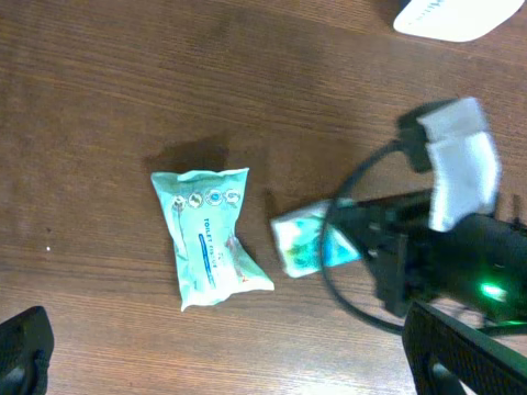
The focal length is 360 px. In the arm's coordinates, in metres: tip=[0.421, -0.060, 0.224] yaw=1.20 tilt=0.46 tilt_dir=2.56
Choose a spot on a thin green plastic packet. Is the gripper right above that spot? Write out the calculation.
Thin green plastic packet: at (201, 195)
Going straight down, the gripper lands at: (203, 236)
Gap right in the picture ≈ -0.003 m
Gap up in the picture ≈ 0.034 m
Picture right, in the arm's axes = (cos(yaw), sin(yaw)) = (cos(1.20), sin(1.20)) = (0.362, 0.932)
Picture up, in the arm's axes = (-sin(yaw), cos(yaw)) = (-0.932, 0.362)
Move = gap right · picture right + gap up · picture up = -0.003 · (0.362, 0.932) + 0.034 · (-0.932, 0.362) = (-0.033, 0.010) m
Target = tip + move = (0.421, -0.060) + (-0.033, 0.010) = (0.388, -0.050) m
Distance to move = √((-0.033)² + 0.010²) = 0.034 m
Lined up (within 0.02 m)? 0.034 ≥ 0.02, so no
